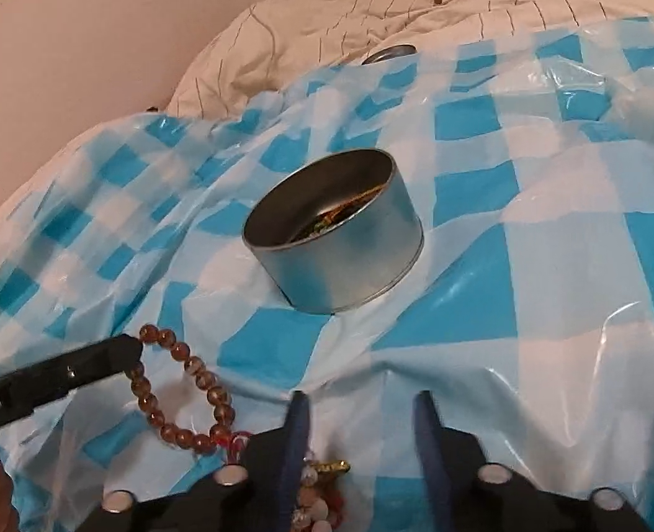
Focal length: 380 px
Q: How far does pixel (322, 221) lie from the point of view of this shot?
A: about 25.3cm
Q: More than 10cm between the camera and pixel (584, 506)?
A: no
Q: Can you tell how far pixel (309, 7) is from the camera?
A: about 80.9cm
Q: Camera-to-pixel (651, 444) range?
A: about 7.5cm
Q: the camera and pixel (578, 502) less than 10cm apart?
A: yes
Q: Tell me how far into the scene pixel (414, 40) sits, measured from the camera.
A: about 59.4cm
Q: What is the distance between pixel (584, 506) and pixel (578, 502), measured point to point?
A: about 0.3cm
